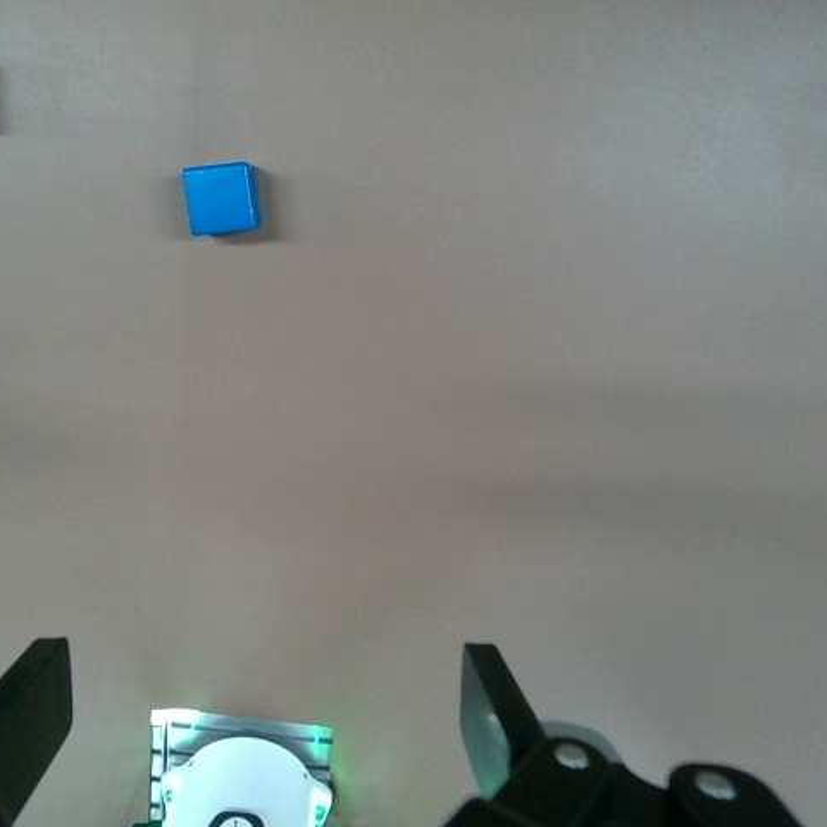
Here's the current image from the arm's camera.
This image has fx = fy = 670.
The blue cube at (223, 197) would end up on which side, left or right, if the picture were turned through 360°?
Answer:
Left
With x increasing rightward, is the step dx from the blue cube at (223, 197) to the image centre positive?
Answer:
Yes
